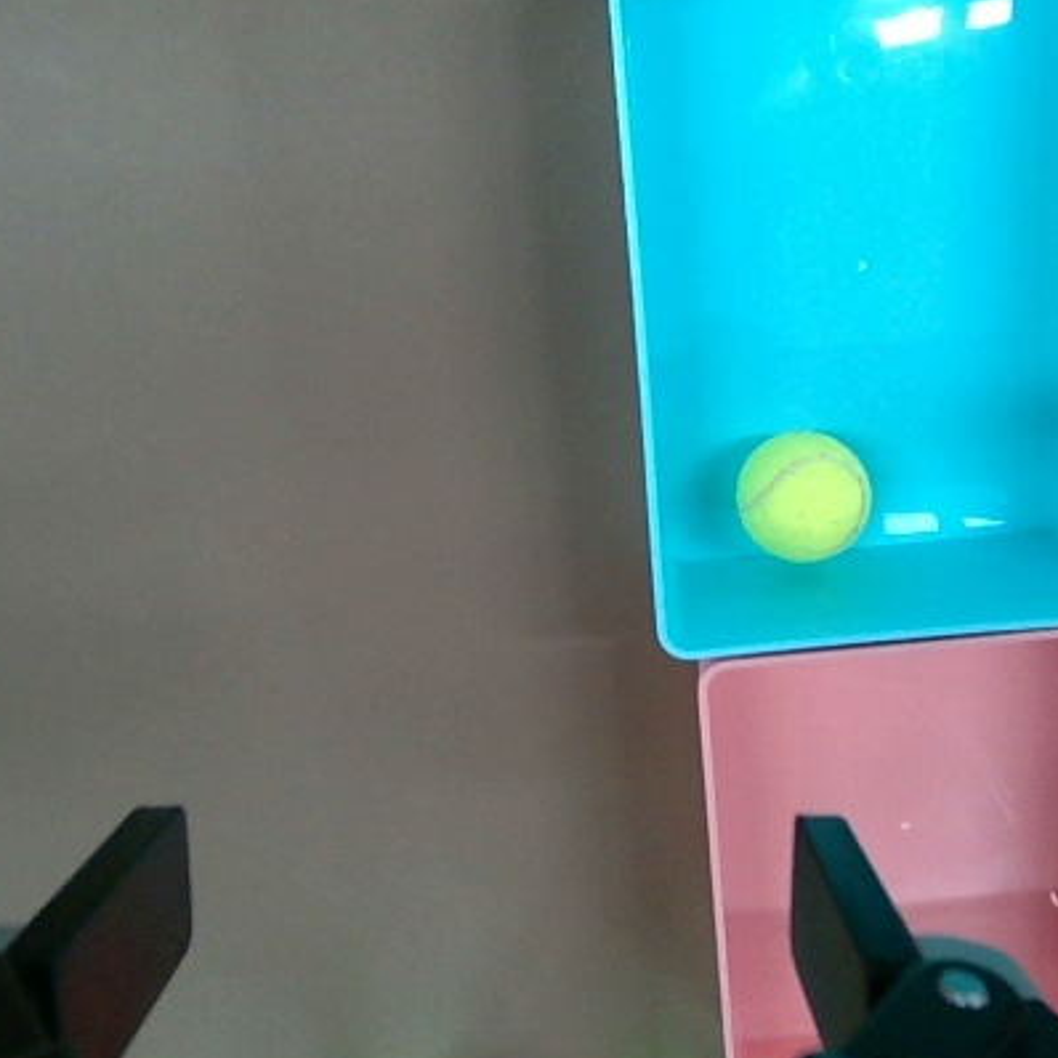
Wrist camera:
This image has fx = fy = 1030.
[request] If I add a logo on one half, which half makes it overlap the tennis ball, left or right?
[reply] right
[request] Suppose a toy car drives from the tennis ball straight to the photo's right side. Does it have to cross the middle of the photo?
[reply] no
[request] If the robot turned its wrist camera as little as possible so that the pink bin at 963,780 ended up dead centre, would it turn right or left?
[reply] right
